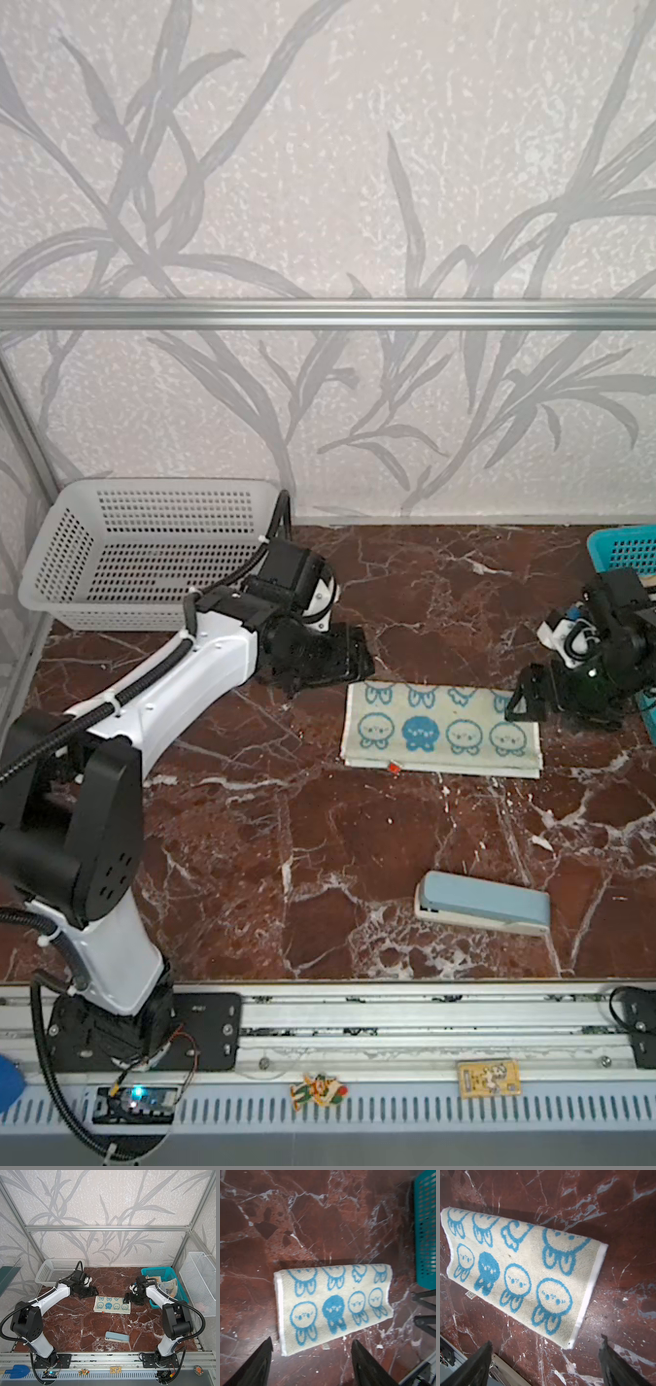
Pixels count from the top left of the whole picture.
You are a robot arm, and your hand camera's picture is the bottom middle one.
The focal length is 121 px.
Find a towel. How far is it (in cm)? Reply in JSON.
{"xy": [332, 1304], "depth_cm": 23.1}
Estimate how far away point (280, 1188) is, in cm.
18.4
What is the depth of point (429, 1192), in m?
0.294
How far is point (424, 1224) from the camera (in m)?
0.318
